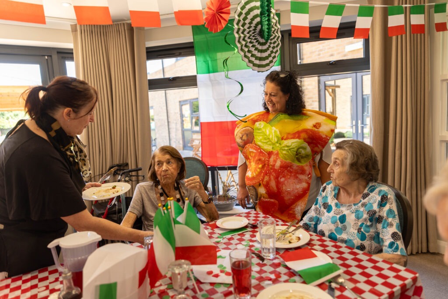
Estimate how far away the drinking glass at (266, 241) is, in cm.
126.1
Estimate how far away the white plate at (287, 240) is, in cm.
139.2
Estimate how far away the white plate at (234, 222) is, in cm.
163.5
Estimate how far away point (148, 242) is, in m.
1.20
